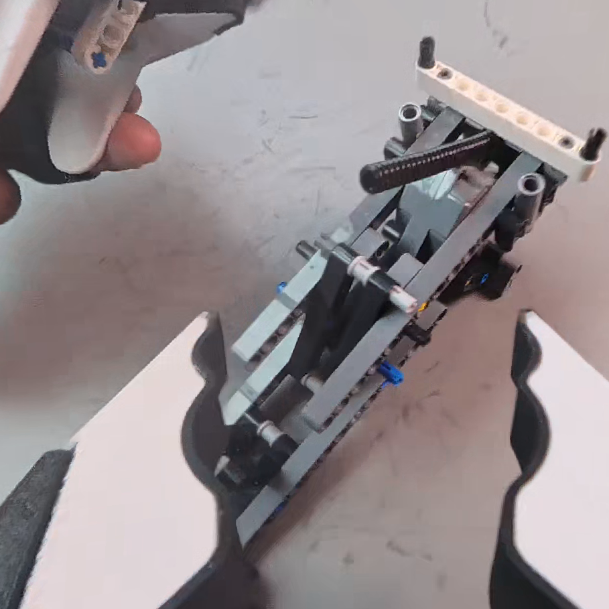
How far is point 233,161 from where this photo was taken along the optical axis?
272 mm

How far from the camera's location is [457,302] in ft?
0.70

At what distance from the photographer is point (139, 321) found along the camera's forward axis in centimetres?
23.9

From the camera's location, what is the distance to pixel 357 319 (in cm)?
17.0

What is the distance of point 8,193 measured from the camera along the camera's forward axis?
0.21m

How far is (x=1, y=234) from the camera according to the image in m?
0.28

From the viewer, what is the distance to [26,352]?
0.795ft

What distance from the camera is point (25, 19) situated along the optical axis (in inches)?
6.12

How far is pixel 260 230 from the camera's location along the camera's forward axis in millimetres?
249
